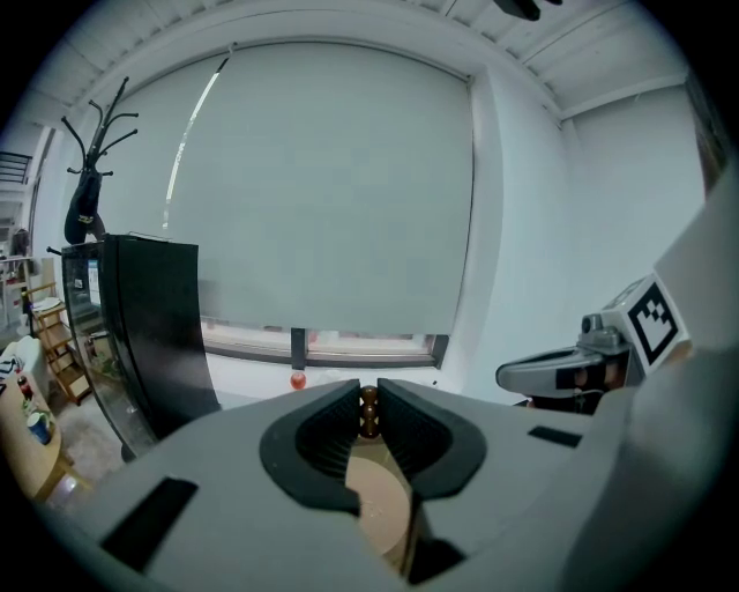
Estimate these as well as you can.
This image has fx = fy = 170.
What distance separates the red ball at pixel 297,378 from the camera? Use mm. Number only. 773
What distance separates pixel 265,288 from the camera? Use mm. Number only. 764
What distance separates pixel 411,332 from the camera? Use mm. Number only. 951
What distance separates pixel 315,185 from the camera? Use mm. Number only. 716
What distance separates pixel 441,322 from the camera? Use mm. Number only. 979
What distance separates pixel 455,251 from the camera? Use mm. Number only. 911
